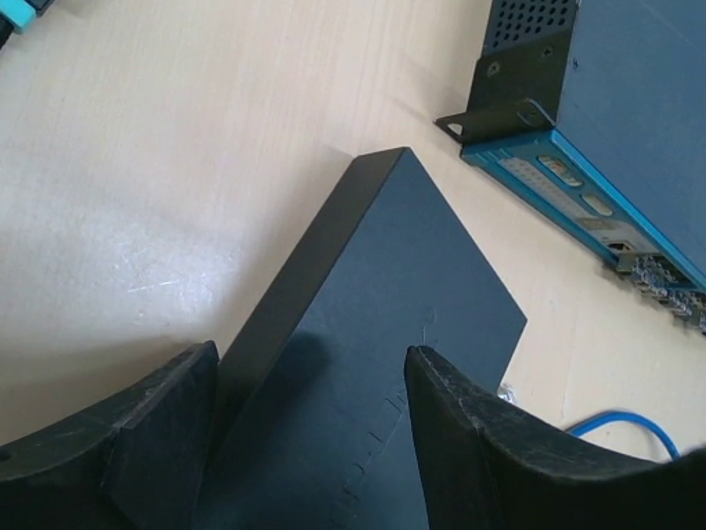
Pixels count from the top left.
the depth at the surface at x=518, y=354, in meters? 0.269 meters
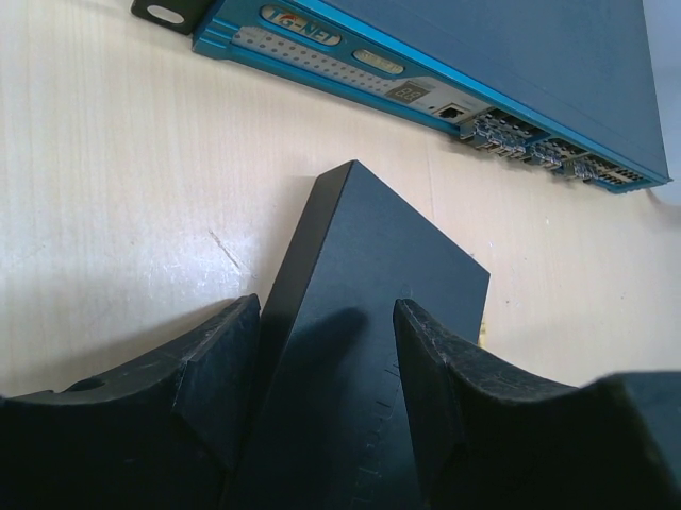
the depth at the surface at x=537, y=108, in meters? 0.226 meters
